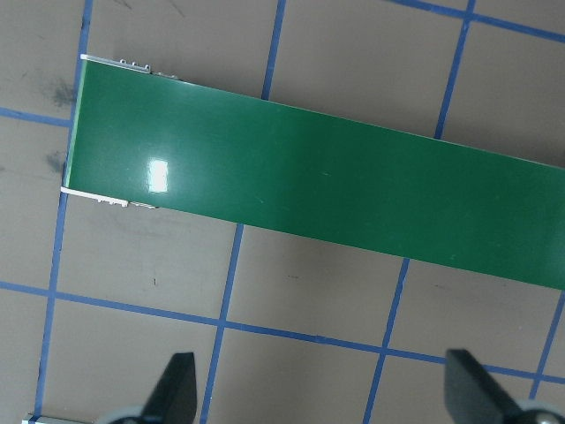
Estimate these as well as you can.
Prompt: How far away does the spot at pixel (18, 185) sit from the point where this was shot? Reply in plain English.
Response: From the look of it, the spot at pixel (18, 185) is 54.8cm from the camera.

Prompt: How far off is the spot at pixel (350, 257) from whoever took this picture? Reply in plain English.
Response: Along the camera's viewing axis, the spot at pixel (350, 257) is 57.9cm out.

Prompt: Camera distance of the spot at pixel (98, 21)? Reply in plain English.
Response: The camera is separated from the spot at pixel (98, 21) by 52.4cm.

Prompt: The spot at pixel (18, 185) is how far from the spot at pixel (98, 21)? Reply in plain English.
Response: The straight-line distance between the spot at pixel (98, 21) and the spot at pixel (18, 185) is 24.3cm.

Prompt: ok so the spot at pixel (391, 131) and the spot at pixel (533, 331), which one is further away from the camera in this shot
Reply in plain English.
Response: Seen from the camera, of the spot at pixel (391, 131) and the spot at pixel (533, 331) the further one is the spot at pixel (533, 331).

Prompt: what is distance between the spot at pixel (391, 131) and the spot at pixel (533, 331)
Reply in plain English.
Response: Taking depth into account, the spot at pixel (391, 131) and the spot at pixel (533, 331) are 38.6cm apart.

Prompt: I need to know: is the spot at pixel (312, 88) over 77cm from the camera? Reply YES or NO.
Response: NO

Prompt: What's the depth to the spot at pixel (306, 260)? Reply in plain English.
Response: The image puts the spot at pixel (306, 260) at a depth of 57.7cm.

